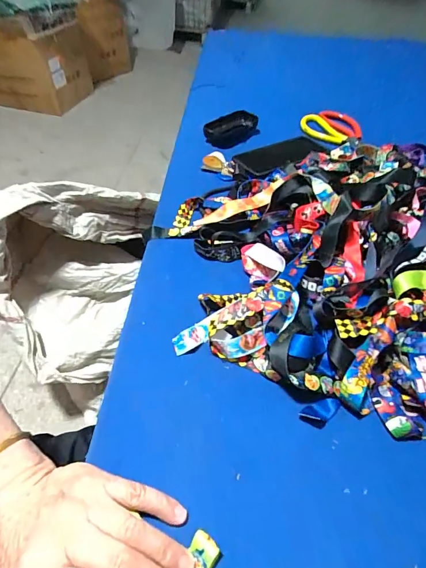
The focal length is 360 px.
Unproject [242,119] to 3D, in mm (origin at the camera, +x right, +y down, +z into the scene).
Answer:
(56, -311, 674)

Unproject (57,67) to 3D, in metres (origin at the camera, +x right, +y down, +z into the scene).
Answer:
(-0.925, -1.284, 2.117)

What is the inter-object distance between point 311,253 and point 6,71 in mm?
2557

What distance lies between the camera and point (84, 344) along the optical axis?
3.388ft

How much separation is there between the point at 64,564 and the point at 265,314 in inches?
9.54

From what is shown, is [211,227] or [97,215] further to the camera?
[97,215]

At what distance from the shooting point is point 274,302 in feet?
1.174

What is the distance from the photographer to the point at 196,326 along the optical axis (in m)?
0.375

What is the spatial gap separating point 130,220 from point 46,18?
1751mm

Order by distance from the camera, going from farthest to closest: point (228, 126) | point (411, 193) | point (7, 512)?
point (228, 126)
point (411, 193)
point (7, 512)

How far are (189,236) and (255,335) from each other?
0.580 ft

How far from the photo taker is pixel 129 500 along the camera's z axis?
258 mm

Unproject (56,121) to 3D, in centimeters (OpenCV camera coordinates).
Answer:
(-93.0, -96.1, 211.3)

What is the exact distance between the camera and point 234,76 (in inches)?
36.27

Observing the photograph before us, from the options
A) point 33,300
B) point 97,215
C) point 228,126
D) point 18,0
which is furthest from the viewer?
point 18,0

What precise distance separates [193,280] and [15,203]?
1.894ft

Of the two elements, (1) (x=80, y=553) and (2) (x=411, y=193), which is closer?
(1) (x=80, y=553)

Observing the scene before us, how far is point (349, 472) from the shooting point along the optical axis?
29.7 cm

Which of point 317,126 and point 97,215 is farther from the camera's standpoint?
point 97,215

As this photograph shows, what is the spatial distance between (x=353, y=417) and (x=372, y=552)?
9.9 centimetres

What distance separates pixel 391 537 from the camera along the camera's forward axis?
0.270 m

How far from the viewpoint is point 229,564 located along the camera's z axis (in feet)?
0.861

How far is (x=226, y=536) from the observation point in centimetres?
27.4
